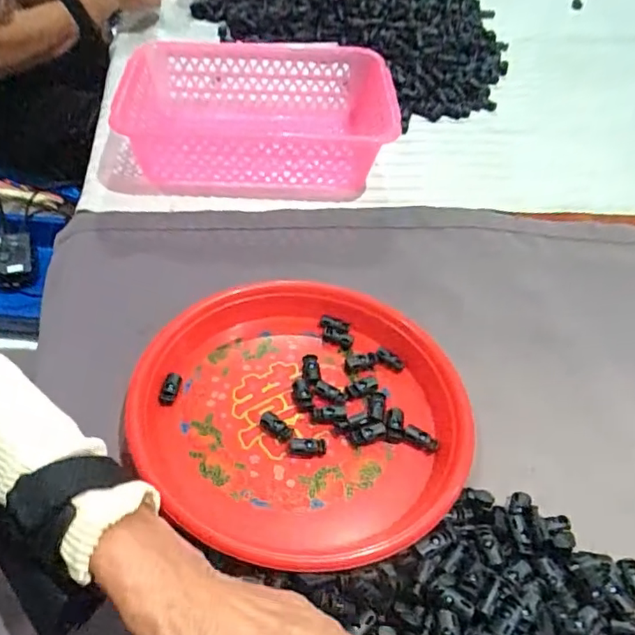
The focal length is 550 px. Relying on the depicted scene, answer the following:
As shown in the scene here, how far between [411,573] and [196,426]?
19.0 cm

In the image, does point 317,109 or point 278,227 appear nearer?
point 278,227

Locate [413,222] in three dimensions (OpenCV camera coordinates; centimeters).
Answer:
(9.9, -9.9, 63.2)

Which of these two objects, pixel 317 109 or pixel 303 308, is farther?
pixel 317 109

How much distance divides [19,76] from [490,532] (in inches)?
36.94

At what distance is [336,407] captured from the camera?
1.436 feet

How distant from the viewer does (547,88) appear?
2.919ft

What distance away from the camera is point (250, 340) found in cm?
49.0

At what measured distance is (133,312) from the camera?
1.909 feet

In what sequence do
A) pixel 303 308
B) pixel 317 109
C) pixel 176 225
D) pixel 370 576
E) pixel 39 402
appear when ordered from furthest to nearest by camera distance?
pixel 317 109, pixel 176 225, pixel 303 308, pixel 370 576, pixel 39 402

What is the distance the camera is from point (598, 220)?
2.195 feet

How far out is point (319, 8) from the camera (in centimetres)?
95.6

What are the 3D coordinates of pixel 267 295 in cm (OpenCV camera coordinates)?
(-4.9, -1.7, 50.4)

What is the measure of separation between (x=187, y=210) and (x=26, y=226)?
566mm

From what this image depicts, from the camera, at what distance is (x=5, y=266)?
88.7cm

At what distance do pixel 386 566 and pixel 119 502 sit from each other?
18.3 centimetres

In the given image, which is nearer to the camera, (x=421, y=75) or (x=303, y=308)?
(x=303, y=308)

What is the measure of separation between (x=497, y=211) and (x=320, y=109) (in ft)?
0.924

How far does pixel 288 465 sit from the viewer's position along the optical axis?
40.5cm

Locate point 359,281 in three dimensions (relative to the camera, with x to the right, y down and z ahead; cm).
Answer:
(3.9, -3.3, 58.7)

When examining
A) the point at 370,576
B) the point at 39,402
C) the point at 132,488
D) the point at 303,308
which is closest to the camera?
the point at 132,488

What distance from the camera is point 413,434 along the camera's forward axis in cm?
43.5

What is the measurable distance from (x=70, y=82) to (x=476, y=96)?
24.26 inches
